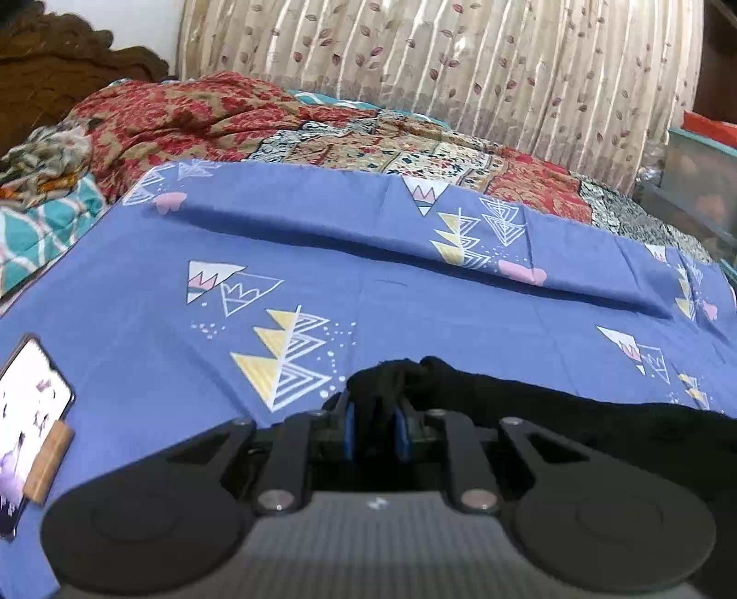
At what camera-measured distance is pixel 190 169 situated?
539 millimetres

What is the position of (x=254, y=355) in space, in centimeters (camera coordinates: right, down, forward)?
(-10.9, 3.3, 28.9)

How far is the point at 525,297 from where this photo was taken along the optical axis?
1.582ft

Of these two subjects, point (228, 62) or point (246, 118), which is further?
point (228, 62)

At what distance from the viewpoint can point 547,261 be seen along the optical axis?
50.0 centimetres

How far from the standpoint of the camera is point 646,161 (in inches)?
38.98

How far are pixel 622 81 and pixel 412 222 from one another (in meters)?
1.255

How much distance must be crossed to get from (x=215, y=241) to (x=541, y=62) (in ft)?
4.069

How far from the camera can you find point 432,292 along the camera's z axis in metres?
0.443

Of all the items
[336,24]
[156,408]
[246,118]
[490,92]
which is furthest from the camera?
[490,92]

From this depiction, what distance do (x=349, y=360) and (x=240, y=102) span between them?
69.5 centimetres

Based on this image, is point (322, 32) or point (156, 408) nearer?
point (156, 408)

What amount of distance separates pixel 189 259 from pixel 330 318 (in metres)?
0.223

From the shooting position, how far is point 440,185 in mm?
544

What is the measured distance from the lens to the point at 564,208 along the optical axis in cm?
57.9

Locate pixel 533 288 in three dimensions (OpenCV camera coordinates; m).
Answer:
(0.242, -0.045, 0.494)

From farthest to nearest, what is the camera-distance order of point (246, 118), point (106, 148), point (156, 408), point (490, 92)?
point (490, 92) → point (246, 118) → point (106, 148) → point (156, 408)

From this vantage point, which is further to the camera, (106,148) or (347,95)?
(347,95)

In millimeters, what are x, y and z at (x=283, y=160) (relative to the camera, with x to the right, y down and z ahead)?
(-175, -290, 574)

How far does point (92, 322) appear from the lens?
276mm

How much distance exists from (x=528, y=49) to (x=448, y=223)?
38.77 inches

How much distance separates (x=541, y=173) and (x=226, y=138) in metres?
0.760

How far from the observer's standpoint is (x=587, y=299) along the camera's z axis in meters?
0.500
